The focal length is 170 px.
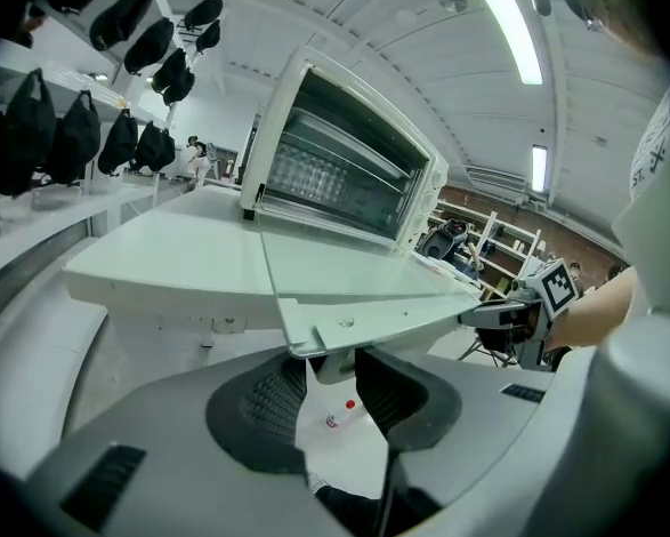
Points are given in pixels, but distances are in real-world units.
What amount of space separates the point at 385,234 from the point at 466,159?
170.51 inches

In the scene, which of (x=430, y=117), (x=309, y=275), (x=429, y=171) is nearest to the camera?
(x=309, y=275)

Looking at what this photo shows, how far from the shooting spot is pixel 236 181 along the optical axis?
3.71 meters

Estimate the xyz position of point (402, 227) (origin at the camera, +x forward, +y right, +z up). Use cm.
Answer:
(39.5, 16.3, 9.7)

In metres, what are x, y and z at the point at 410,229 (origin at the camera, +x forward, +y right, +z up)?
(0.398, 0.184, 0.095)

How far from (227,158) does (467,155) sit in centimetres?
546.4

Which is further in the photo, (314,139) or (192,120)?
(192,120)

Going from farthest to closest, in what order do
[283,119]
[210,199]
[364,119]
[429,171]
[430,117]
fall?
[430,117] > [429,171] > [210,199] > [364,119] > [283,119]

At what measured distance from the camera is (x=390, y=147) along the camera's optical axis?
1.009ft

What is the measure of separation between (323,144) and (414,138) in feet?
0.62

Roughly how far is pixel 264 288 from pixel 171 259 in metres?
0.07

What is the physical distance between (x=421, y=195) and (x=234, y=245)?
0.40 m

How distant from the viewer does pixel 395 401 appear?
7.2 centimetres

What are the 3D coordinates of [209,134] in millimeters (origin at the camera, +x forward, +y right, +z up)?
(2841, -2967, 3173)

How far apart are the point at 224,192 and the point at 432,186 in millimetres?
555

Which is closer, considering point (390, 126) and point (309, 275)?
point (309, 275)

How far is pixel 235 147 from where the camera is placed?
3.33 m

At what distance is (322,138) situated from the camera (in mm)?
263

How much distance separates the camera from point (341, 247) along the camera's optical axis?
0.27m

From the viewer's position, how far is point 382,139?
0.29 meters

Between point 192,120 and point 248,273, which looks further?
point 192,120

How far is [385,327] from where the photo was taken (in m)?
0.11

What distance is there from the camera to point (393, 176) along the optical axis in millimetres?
364
